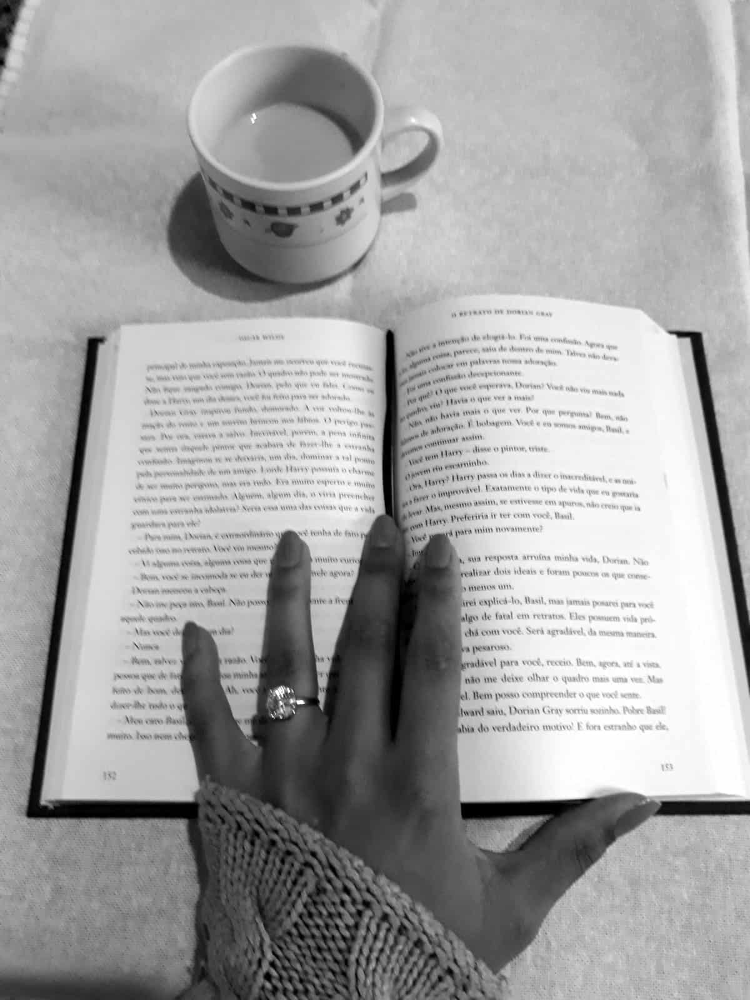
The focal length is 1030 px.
Hey, how wide's the mug rim? -> ~7.7 centimeters
Can you tell how far the white ceramic mug is from the camera? -> ~40.6 centimeters
How far does the mug rim lie from the point of view of this shot? -> ~40.1 centimeters
